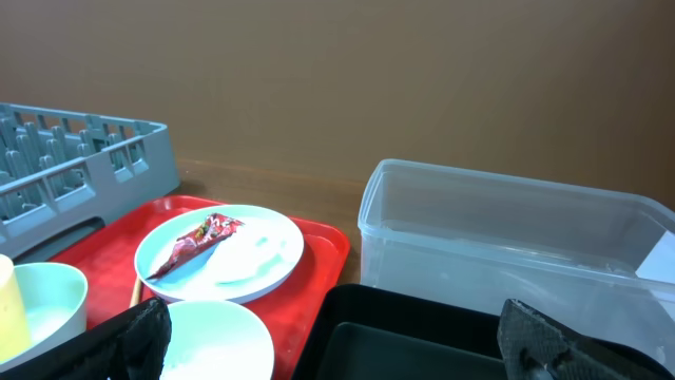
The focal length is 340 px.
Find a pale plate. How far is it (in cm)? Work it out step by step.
Pixel: (254, 260)
Edge pixels: (136, 253), (301, 253)
Size in the image = 301 - 136 = 165 px
Actual size ~ 17.9 cm
Distance from the camera = focal length * actual size / size in the image = 340 * 17.9 / 165 = 36.9 cm
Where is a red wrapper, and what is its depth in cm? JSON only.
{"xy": [218, 226], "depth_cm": 43.8}
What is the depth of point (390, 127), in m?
0.586
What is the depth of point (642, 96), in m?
0.493
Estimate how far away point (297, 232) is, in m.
0.421
